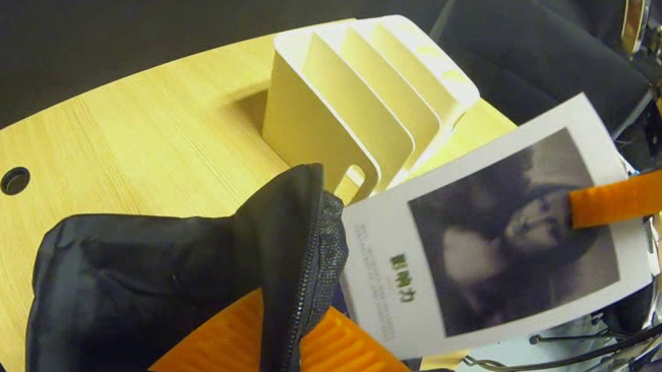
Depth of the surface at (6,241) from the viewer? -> About 26.7 centimetres from the camera.
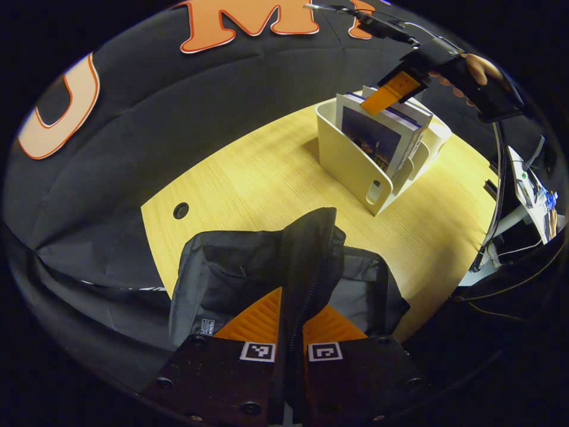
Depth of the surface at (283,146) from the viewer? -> About 55.0 centimetres from the camera.
